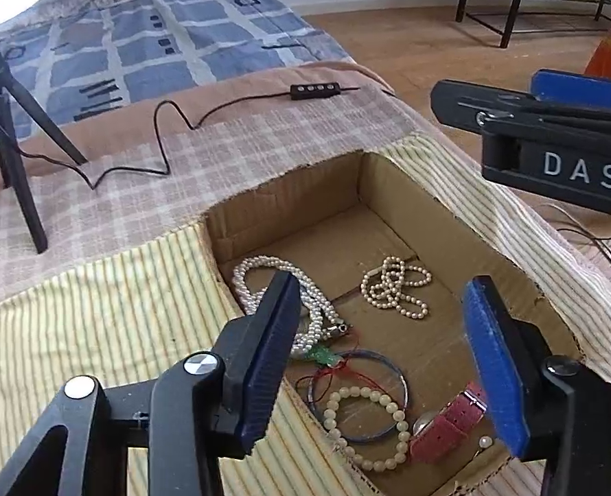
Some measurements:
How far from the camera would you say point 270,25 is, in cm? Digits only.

77.2

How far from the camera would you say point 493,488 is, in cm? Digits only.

23.3

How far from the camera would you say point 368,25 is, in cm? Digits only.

156.7

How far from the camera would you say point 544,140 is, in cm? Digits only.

9.0

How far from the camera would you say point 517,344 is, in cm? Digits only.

8.2

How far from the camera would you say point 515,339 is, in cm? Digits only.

8.3

